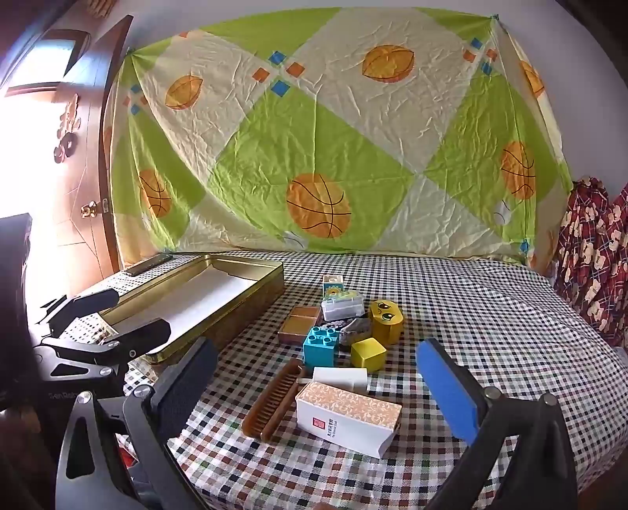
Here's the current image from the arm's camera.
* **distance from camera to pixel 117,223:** 625 mm
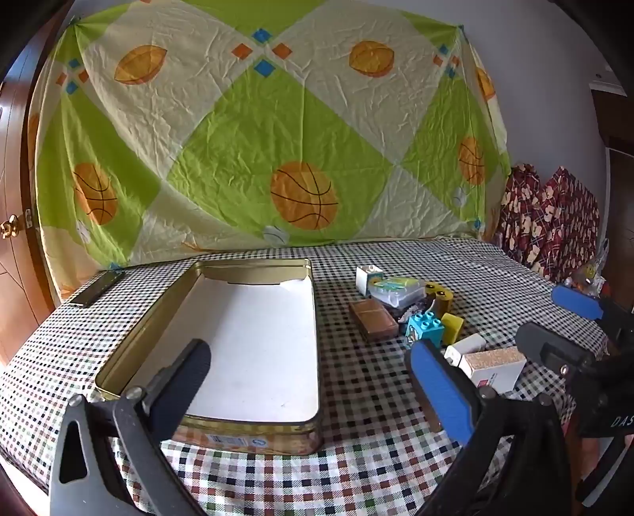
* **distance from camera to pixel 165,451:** 130 mm
